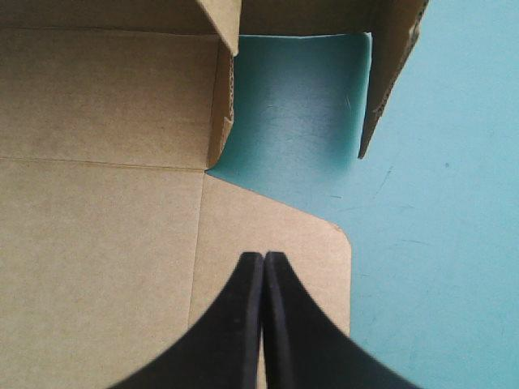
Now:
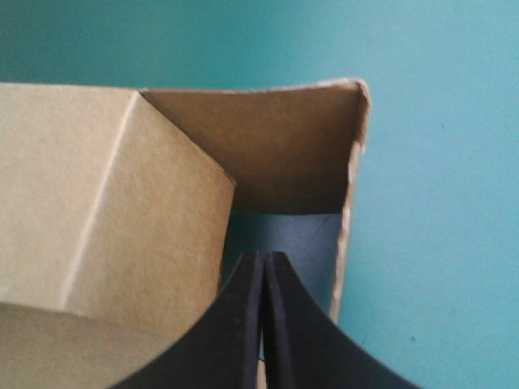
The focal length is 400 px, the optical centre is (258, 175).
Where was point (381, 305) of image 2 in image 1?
[409, 130]
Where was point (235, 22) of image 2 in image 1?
out of view
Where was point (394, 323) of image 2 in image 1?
[424, 149]
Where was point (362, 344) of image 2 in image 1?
[387, 172]
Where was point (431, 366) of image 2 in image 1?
[466, 193]
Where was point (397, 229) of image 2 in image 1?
[428, 48]
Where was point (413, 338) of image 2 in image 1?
[446, 164]
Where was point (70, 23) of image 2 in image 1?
out of view
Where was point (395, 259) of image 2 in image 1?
[425, 80]
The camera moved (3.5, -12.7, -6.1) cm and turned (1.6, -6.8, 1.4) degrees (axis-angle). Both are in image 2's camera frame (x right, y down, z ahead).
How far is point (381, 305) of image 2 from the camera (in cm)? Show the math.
In image 1: (409, 130)
Lens distortion: small
Corrected for the turn = (409, 130) rotated by (-1.6, 6.8, -1.4) degrees = (464, 135)
Parallax in y = 135 - 305 = -170 px
Pixels from centre = 135 - 175 = -40 px
Depth = (focal length * move down - pixels from centre * move ahead) / parallax = (400 * (-12.7) - (-40) * (-6.1)) / (-170) = (-5080 - 244) / (-170) = -5324 / (-170) = 31.3 cm
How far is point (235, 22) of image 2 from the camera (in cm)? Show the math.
In image 1: out of view, so can't triangulate
Depth ≈ 39.4 cm
